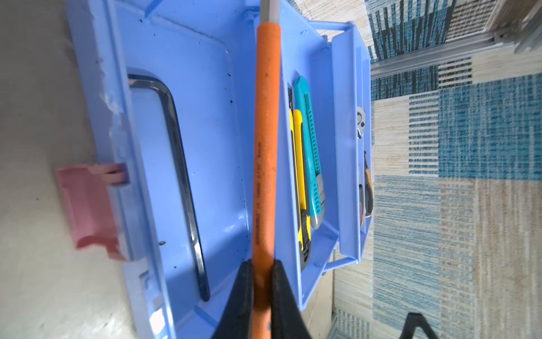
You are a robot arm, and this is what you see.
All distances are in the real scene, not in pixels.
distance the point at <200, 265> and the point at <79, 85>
0.165 m

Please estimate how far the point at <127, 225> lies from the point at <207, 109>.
0.141 m

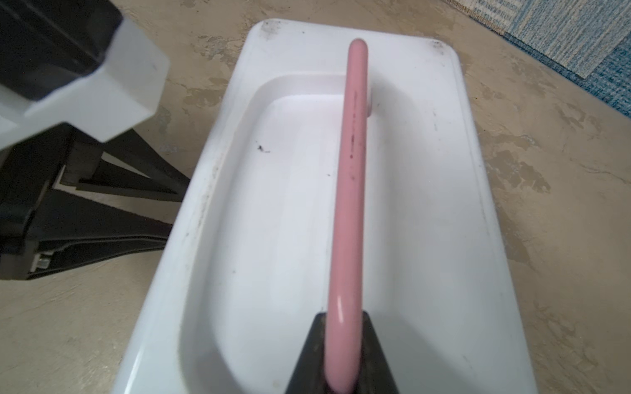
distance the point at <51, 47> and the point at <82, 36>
0.008 m

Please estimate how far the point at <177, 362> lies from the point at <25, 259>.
0.099 m

